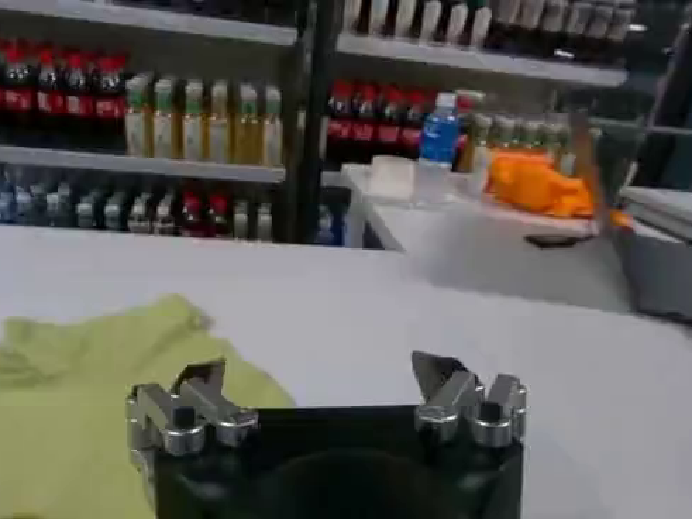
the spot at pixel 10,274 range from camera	45.1 centimetres
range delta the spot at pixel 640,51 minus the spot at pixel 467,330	93.7 centimetres
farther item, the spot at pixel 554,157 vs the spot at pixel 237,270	The spot at pixel 554,157
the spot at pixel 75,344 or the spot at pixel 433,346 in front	The spot at pixel 75,344
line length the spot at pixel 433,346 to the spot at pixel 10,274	43.1 centimetres
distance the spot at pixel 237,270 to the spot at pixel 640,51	145.7 centimetres
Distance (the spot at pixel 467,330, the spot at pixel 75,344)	36.4 centimetres
